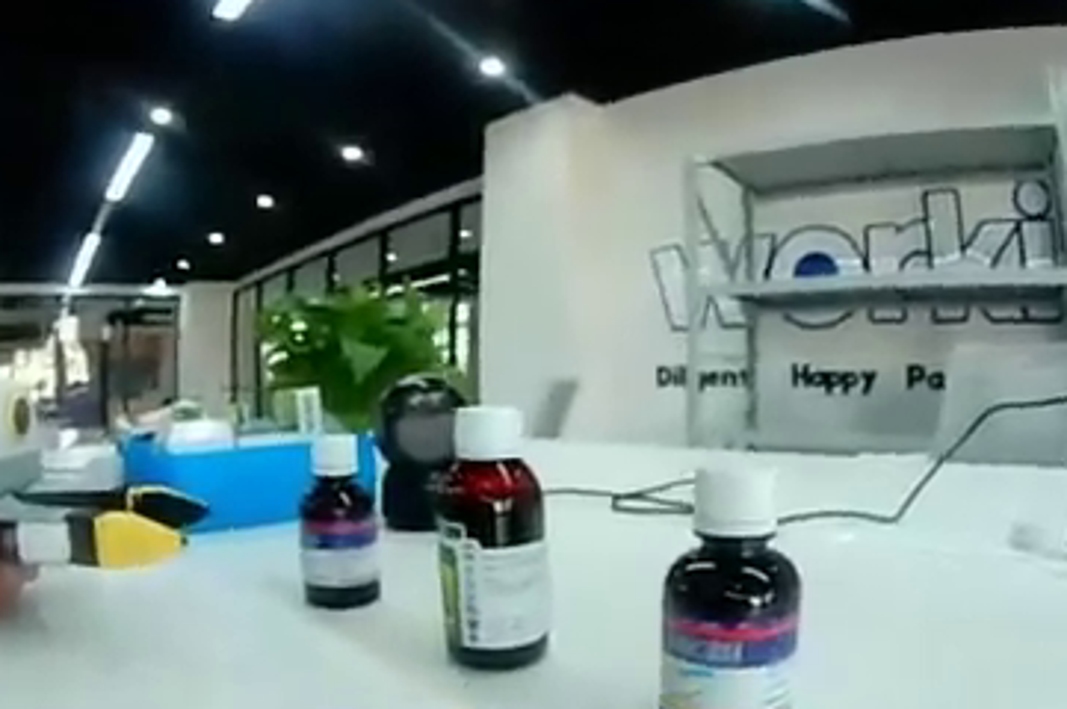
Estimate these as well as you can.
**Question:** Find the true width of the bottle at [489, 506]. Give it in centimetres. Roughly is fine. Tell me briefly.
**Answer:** To grasp the bottle at [489, 506], the gripper must open about 4 centimetres.

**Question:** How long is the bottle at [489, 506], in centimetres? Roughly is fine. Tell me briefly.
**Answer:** Judging from the image, the bottle at [489, 506] is about 11 centimetres long.

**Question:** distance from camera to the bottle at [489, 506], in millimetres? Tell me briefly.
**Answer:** The bottle at [489, 506] appears at a camera distance of 257 millimetres.

